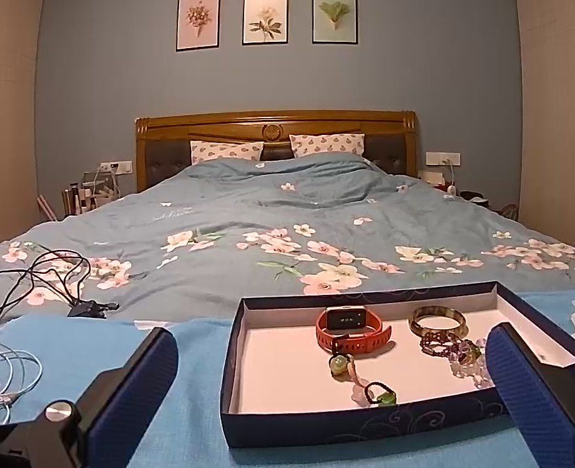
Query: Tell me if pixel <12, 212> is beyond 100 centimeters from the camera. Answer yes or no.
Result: yes
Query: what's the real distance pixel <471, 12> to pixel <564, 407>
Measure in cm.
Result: ~288.4 centimeters
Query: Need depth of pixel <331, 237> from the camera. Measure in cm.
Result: ~102.6 centimeters
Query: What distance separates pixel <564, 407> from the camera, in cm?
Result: ~6.2 centimeters
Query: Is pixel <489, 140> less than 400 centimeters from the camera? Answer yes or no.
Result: yes
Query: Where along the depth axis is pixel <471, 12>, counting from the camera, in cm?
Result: ~214.6 centimeters
